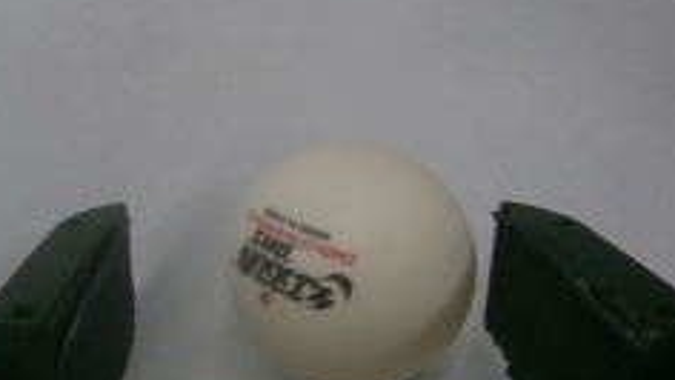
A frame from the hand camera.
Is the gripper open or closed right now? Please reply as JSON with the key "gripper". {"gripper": "open"}
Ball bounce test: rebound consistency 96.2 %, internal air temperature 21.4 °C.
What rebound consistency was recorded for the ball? 96.2 %
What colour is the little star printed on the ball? Red
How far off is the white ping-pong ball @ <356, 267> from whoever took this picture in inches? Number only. 3.3
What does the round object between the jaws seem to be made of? Smooth plastic
